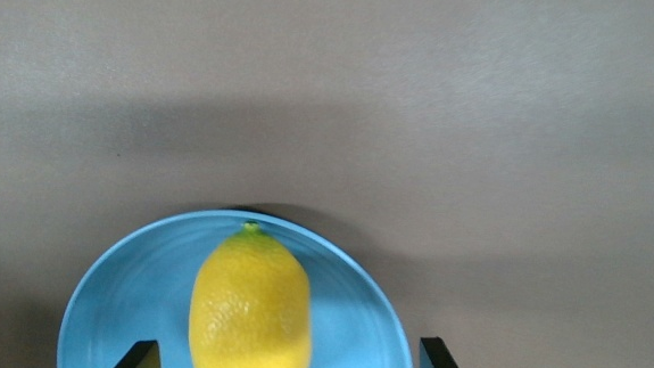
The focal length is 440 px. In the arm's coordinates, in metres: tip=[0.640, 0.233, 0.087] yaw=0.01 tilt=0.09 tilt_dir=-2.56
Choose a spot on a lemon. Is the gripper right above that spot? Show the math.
Lemon: pixel (250, 342)
Going straight down, the gripper lands at: (305, 287)
Gap right in the picture: about -0.023 m
Gap up in the picture: about -0.017 m
Picture right, in the arm's axes = (cos(yaw), sin(yaw)) = (cos(0.01), sin(0.01)) = (1.000, 0.010)
Picture up, in the arm's axes = (-sin(yaw), cos(yaw)) = (-0.010, 1.000)
Move = gap right * picture right + gap up * picture up = -0.023 * (1.000, 0.010) + (-0.017) * (-0.010, 1.000) = (-0.023, -0.017) m
New position = tip + move = (0.640, 0.233) + (-0.023, -0.017) = (0.617, 0.216) m
Length of the move = sqrt((-0.023)^2 + (-0.017)^2) = 0.029 m
Lined up (within 0.02 m)? 0.029 >= 0.02, so no
